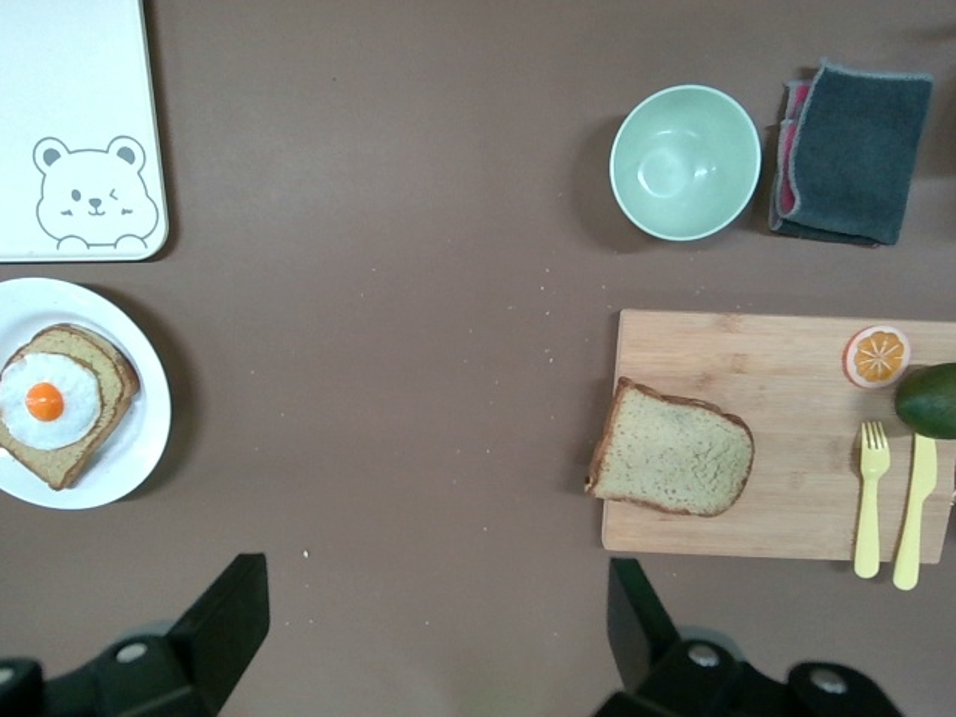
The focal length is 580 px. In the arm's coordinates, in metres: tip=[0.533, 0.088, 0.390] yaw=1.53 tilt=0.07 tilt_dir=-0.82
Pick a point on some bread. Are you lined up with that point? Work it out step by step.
Bread: at (672, 454)
Going straight down, the gripper lands at: (486, 355)
Gap right in the picture ≈ 0.172 m
Gap up in the picture ≈ -0.091 m
Picture right, in the arm's axes = (cos(yaw), sin(yaw)) = (cos(1.53), sin(1.53)) = (0.041, 0.999)
Picture up, in the arm's axes = (-sin(yaw), cos(yaw)) = (-0.999, 0.041)
Move = gap right × picture right + gap up × picture up = 0.172 × (0.041, 0.999) + (-0.091) × (-0.999, 0.041) = (0.098, 0.168) m
Goal = tip + move = (0.533, 0.088) + (0.098, 0.168) = (0.631, 0.256) m
Distance to move = √(0.098² + 0.168²) = 0.194 m
Lined up (within 0.02 m)? 0.194 ≥ 0.02, so no
